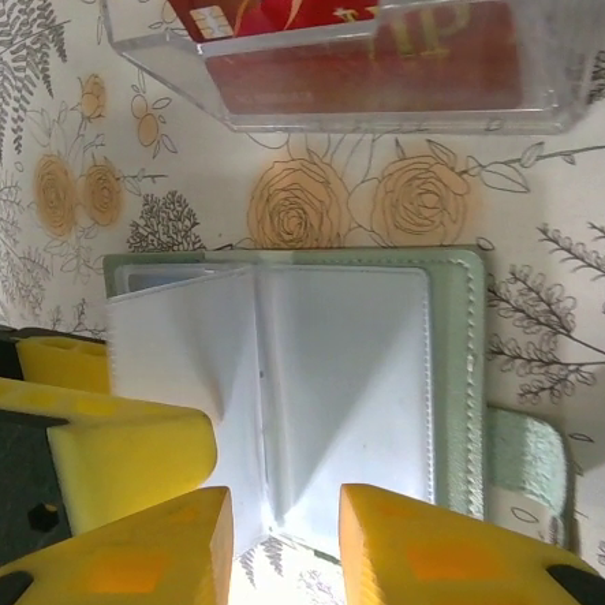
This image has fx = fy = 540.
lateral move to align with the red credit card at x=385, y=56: 2 cm right
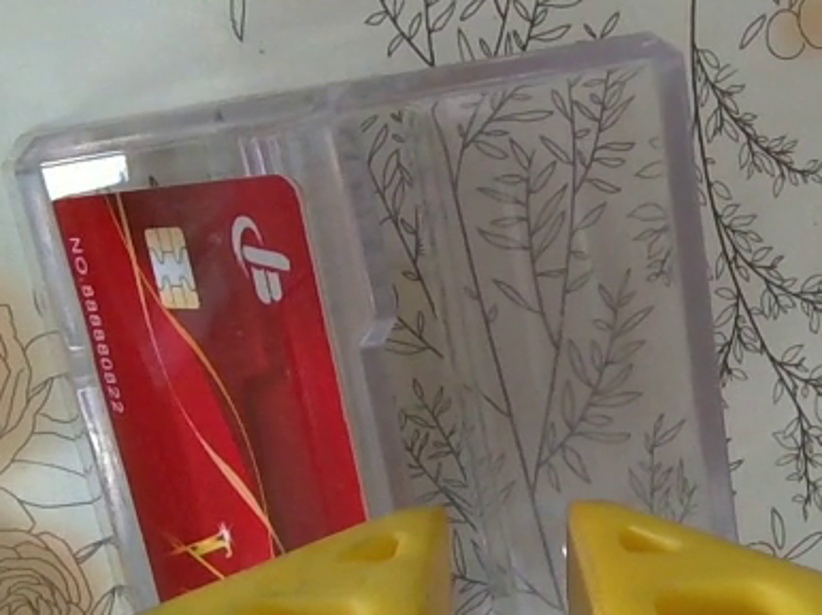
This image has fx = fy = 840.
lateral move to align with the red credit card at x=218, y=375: 4 cm left
